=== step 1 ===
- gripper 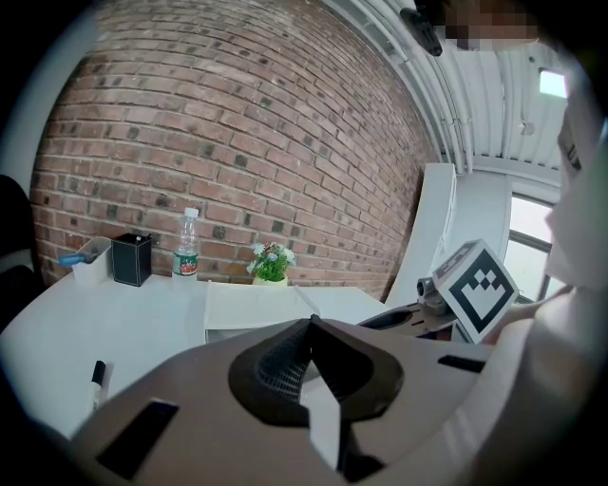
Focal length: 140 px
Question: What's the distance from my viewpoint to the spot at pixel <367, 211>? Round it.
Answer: About 77 centimetres

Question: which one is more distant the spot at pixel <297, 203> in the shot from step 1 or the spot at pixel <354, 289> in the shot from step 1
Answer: The spot at pixel <354, 289> in the shot from step 1

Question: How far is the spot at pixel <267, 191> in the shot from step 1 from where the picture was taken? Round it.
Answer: About 46 centimetres

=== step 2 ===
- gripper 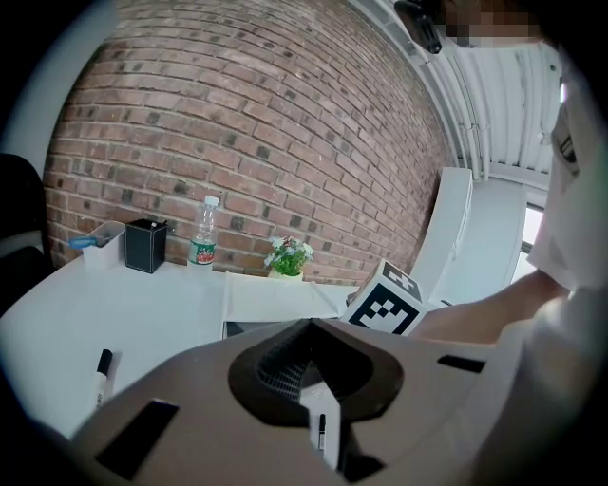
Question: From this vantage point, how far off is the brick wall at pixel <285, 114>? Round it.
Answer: About 37 centimetres

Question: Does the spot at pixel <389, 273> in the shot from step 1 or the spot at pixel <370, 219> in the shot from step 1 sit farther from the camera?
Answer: The spot at pixel <389, 273> in the shot from step 1

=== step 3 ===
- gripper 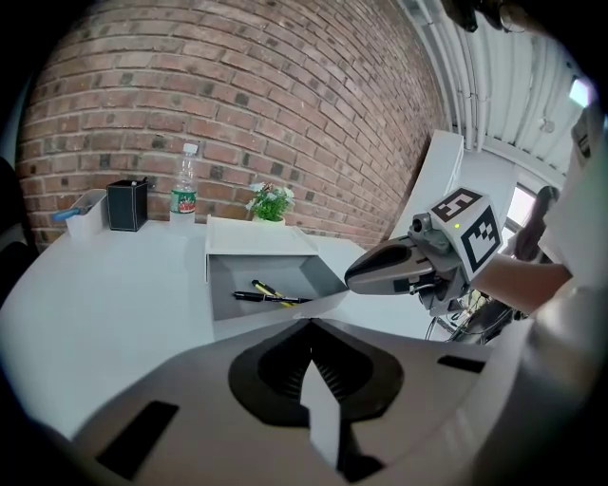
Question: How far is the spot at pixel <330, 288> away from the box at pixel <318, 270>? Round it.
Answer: About 5 centimetres

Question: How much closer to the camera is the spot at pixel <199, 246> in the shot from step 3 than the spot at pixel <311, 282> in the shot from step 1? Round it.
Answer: 37 centimetres

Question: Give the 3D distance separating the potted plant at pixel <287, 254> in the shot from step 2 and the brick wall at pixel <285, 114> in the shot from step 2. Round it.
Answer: About 46 centimetres

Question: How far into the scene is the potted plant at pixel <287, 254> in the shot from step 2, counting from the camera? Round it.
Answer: About 41 centimetres

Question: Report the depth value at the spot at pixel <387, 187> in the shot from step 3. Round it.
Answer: About 90 centimetres

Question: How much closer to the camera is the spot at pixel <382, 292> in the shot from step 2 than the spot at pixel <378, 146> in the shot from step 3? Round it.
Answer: 53 centimetres

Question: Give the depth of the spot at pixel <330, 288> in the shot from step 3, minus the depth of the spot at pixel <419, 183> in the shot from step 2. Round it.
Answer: -56 centimetres

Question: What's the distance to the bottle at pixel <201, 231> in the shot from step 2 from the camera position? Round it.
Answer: About 29 centimetres

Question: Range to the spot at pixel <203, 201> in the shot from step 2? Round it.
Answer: About 36 centimetres

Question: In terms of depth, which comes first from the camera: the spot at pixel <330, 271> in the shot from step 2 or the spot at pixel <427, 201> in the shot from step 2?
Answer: The spot at pixel <330, 271> in the shot from step 2

